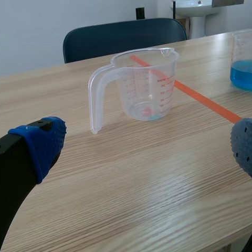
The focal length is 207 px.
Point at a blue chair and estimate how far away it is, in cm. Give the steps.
Location: (122, 36)
Edges: (63, 47), (181, 24)
Size in pixels = sqrt((181 - 63)**2 + (47 - 24)**2) = 120 px
True size ~ 41.6 cm
Distance from the camera = focal length * true size / size in pixels = 207 * 41.6 / 120 = 71.8 cm
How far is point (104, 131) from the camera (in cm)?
29.6
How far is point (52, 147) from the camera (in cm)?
10.0
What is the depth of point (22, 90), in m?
0.462
